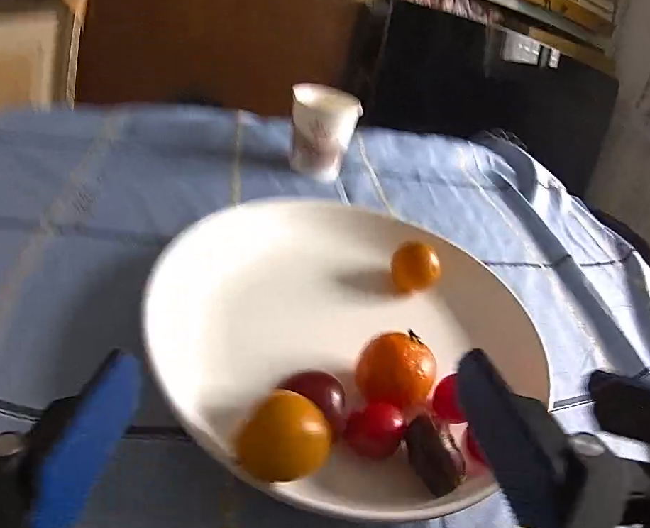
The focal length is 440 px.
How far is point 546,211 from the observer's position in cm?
52.2

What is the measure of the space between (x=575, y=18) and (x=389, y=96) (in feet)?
2.629

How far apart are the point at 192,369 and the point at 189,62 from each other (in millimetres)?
1109

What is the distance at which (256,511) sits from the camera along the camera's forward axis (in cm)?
18.6

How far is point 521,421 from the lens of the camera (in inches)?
3.23

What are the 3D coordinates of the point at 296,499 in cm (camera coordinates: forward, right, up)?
(16.0, -1.0, -9.6)

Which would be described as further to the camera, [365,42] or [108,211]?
[365,42]

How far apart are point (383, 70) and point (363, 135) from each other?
693 mm

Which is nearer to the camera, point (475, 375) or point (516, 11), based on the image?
point (475, 375)

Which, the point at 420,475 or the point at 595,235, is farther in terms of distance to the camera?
the point at 595,235

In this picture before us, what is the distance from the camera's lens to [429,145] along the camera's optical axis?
0.598m

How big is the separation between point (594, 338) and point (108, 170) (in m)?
0.496

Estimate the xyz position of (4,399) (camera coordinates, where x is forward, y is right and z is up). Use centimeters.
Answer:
(18.6, -17.5, -7.9)

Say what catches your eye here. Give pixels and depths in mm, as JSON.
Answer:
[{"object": "yellow-orange fruit", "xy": [282, 435], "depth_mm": 158}]

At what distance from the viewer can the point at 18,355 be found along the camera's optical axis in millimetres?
210

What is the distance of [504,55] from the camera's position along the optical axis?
1.170 metres

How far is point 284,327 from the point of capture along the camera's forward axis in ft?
0.927

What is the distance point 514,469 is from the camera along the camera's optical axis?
0.080m
